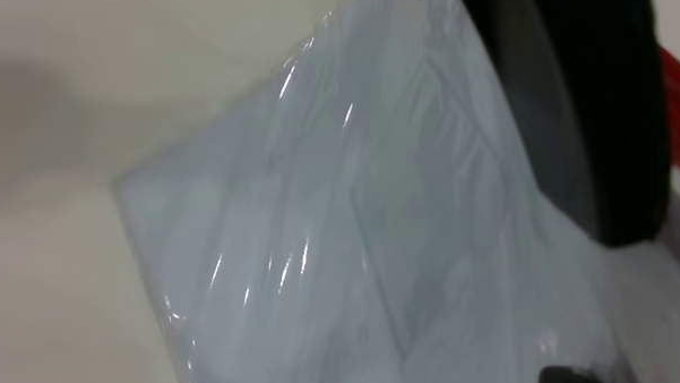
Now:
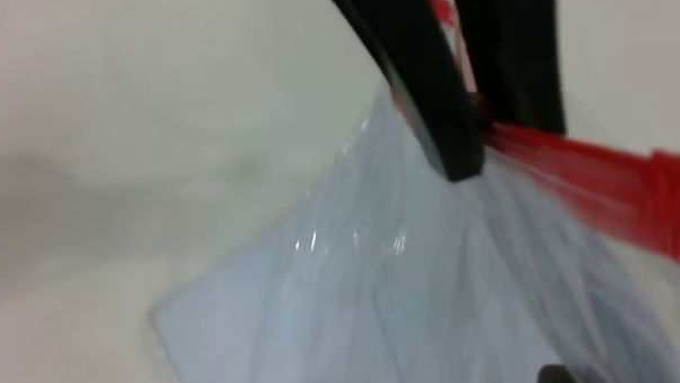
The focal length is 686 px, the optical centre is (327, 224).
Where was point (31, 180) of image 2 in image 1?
[40, 102]
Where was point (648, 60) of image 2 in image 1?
out of view
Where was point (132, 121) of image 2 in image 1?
[159, 47]
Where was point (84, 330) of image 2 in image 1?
[95, 282]
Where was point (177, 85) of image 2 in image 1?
[211, 11]
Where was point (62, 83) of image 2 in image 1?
out of view
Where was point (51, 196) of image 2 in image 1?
[63, 123]
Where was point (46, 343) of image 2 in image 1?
[52, 292]
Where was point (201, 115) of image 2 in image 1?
[238, 48]
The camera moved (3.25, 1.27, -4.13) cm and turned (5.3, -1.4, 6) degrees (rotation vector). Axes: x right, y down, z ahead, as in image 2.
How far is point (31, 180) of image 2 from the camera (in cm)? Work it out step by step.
Match in image 1: (40, 102)
Lens distortion: small
Without the rotation = (40, 102) rotated by (-5.3, 1.4, -6) degrees = (55, 196)
Disparity in x = 55 − 31 = 24 px
Pixels from centre = 55 − 327 = -272 px
Depth = (focal length × move right − pixels from centre × move ahead) / disparity = (686 × 3.25 − (-272) × (-4.13)) / 24 = (2229.5 − 1123.36) / 24 = 1106.14 / 24 = 46.1 cm
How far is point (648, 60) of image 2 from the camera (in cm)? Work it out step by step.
Match in image 1: out of view, so can't triangulate
Estimated depth ≈ 41.3 cm
